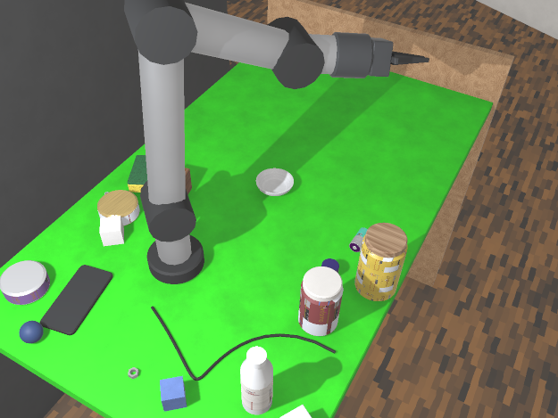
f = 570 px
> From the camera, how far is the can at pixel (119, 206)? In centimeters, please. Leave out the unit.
120.8
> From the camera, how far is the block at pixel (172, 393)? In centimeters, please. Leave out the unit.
91.5
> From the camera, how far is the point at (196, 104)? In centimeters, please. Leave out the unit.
152.9
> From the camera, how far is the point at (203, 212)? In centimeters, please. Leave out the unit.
124.9
